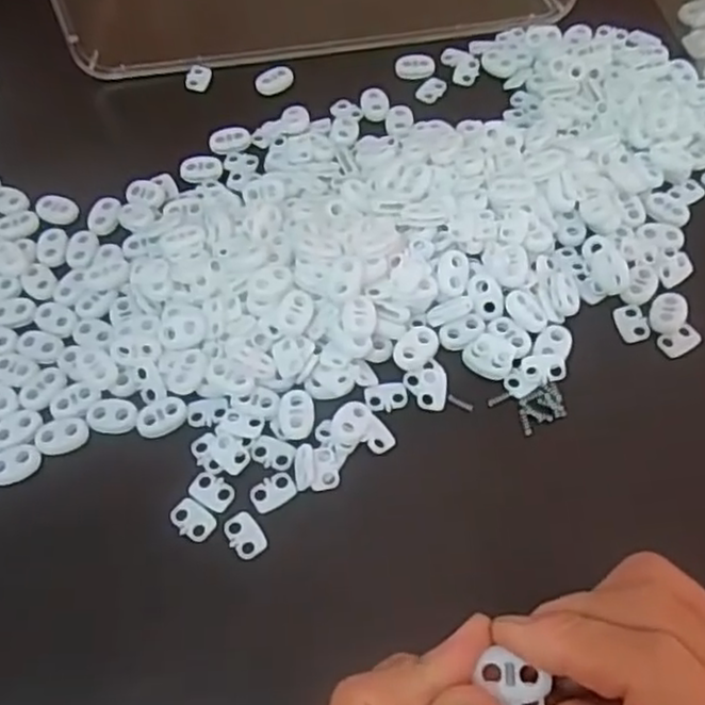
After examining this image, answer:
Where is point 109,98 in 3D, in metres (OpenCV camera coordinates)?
(-0.148, -0.155, 0.452)

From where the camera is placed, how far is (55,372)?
13.37 inches

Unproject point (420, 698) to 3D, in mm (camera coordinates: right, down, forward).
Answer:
(18, 94, 202)

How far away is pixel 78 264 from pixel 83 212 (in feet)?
0.118

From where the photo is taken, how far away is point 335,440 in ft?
1.036

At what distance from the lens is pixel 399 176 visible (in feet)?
1.225

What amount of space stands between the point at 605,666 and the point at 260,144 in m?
0.319

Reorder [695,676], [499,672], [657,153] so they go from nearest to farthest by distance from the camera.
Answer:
[695,676], [499,672], [657,153]

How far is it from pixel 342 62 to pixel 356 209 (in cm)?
13.2

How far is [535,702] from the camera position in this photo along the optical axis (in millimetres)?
205

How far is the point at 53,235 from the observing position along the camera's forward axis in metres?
0.380

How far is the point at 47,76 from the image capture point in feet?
1.521

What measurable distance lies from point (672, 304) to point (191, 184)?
0.249 meters

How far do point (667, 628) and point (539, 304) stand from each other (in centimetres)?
18.0

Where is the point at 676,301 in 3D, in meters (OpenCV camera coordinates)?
(0.149, -0.023, 0.341)

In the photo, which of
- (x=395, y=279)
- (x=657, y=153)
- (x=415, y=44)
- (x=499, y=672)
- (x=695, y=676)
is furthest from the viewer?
(x=415, y=44)

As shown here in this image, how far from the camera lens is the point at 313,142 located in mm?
401

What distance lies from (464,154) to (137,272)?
0.172m

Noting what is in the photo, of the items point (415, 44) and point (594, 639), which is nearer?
point (594, 639)

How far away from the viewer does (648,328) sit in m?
0.339

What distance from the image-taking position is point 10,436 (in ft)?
1.062

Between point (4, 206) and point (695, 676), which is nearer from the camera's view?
point (695, 676)

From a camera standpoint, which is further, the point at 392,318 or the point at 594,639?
the point at 392,318
